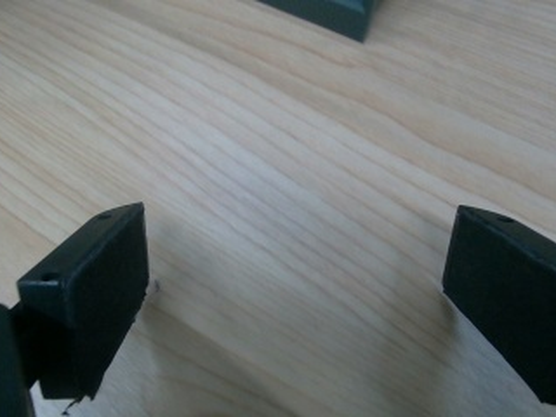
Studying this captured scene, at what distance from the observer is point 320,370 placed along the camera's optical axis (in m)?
0.097

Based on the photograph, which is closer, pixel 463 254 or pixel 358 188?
pixel 463 254

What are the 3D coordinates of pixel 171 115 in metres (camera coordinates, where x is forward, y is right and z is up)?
(0.136, -0.039, 0.034)

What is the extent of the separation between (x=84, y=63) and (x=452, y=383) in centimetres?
16.8

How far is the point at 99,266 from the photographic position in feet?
0.225

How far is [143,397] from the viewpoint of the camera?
9.2 cm

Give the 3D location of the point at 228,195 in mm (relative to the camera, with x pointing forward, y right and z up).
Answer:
(120, -16, 4)

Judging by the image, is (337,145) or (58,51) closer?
(337,145)

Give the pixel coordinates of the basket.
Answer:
[325,14]

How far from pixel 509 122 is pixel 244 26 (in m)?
0.110

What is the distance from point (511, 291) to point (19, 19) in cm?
20.8

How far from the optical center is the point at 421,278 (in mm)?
109

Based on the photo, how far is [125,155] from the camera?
127mm

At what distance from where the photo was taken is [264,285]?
10.7cm

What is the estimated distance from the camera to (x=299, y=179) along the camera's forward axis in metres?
0.124

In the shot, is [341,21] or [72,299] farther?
[341,21]

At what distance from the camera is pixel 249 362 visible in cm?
9.7

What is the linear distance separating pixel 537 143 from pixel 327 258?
0.087 meters
